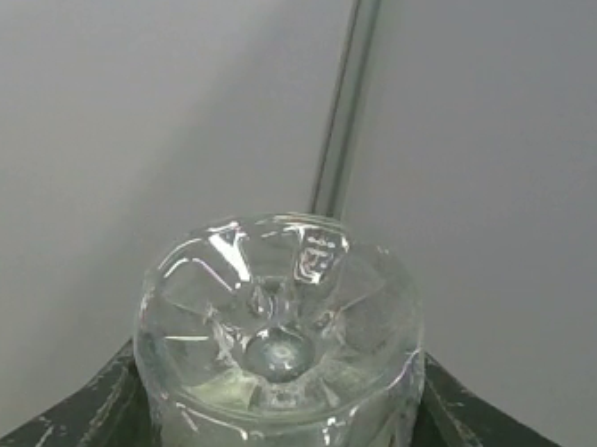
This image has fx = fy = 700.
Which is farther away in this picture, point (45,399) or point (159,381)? Point (45,399).
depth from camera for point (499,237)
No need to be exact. 55 centimetres.
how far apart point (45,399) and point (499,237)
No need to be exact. 50 centimetres.
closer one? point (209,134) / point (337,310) Point (337,310).
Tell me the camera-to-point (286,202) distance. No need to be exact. 79 centimetres.
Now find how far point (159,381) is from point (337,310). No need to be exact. 3 centimetres.
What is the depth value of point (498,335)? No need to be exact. 54 centimetres.
